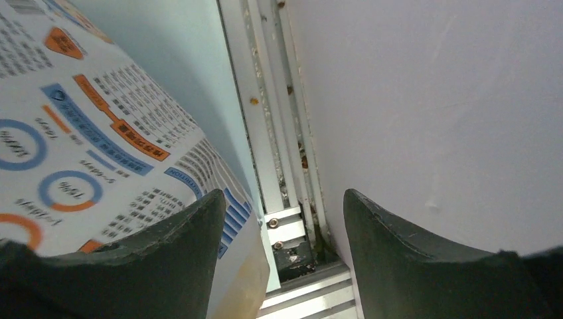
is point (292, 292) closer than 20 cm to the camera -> no
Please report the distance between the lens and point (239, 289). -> I'd estimate 18.0 cm.
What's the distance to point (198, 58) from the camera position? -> 28.3 cm.
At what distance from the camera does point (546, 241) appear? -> Approximately 11.3 cm.
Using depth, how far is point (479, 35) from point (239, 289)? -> About 18.4 cm.
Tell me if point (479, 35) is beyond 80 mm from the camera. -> yes
